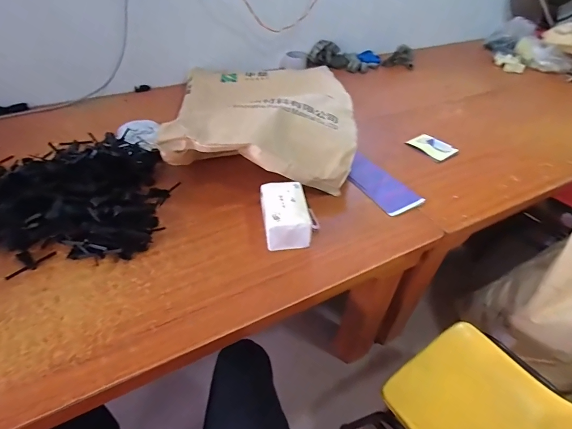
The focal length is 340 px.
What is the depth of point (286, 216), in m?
0.682
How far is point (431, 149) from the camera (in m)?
1.007
